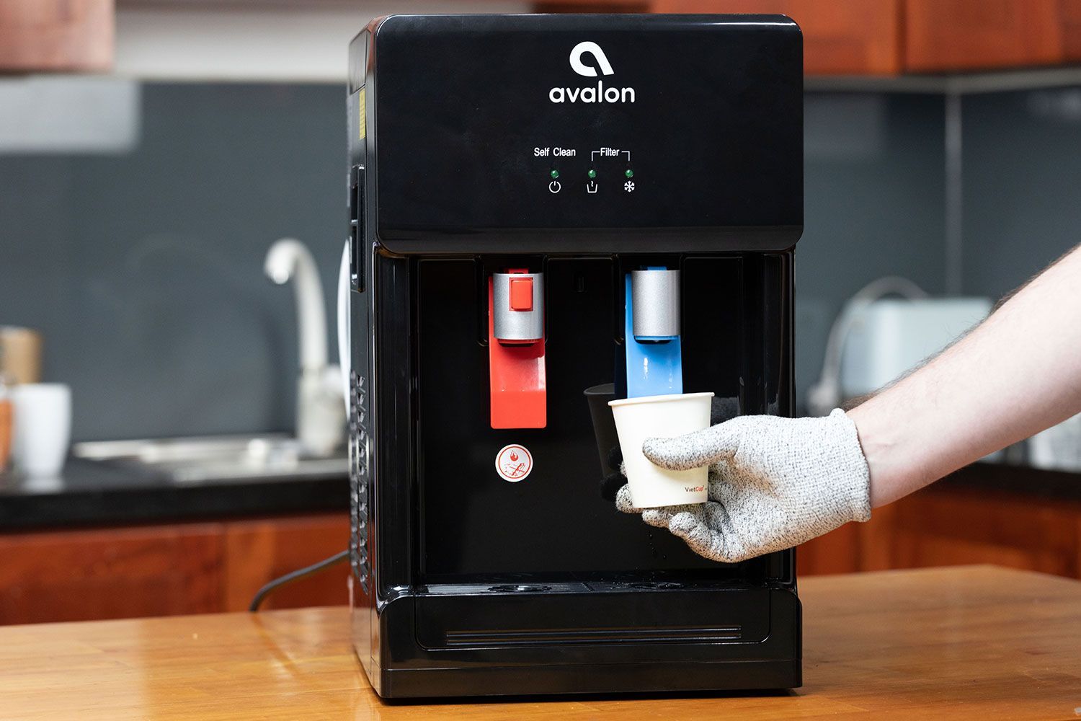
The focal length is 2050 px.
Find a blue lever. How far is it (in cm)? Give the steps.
Position in the image: (651, 357)
Edge pixels: (627, 274), (663, 394)
Span in the image = √((663 − 627)² + (394 − 274)²) = 125 px
Real span ≈ 9.2 cm
Distance = focal length × real span ÷ span in the image = 2050 × 9.2 ÷ 125 = 150.9 cm
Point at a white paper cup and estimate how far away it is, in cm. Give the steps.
Position in the image: (661, 426)
Edge pixels: (657, 396), (665, 505)
Span in the image = √((665 − 657)² + (505 − 396)²) = 109 px
Real span ≈ 7.6 cm
Distance = focal length × real span ÷ span in the image = 2050 × 7.6 ÷ 109 = 142.9 cm
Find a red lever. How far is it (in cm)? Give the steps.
Position in the image: (516, 372)
Edge pixels: (512, 279), (522, 427)
Span in the image = √((522 − 512)² + (427 − 279)²) = 148 px
Real span ≈ 10.9 cm
Distance = focal length × real span ÷ span in the image = 2050 × 10.9 ÷ 148 = 151.0 cm
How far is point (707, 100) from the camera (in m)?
1.48
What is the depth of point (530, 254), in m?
1.50
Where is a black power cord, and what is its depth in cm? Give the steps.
Position in the image: (296, 577)
Edge pixels: (248, 606), (348, 551)
Span in the image = √((348 − 248)² + (606 − 551)²) = 114 px
Real span ≈ 9.6 cm
Distance = focal length × real span ÷ span in the image = 2050 × 9.6 ÷ 114 = 172.6 cm
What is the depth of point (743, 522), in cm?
145.6
